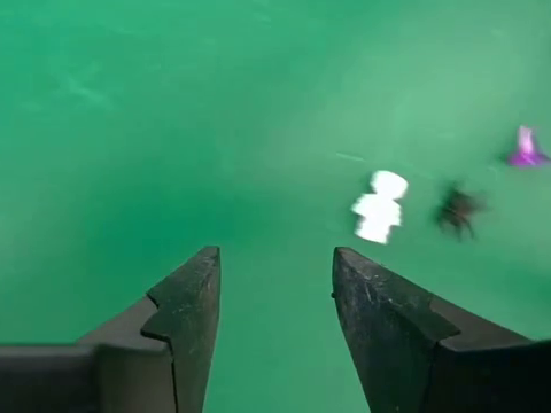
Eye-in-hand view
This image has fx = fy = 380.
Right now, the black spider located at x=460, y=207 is 141mm from the gripper tips.
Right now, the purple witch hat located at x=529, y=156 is 181mm from the gripper tips.
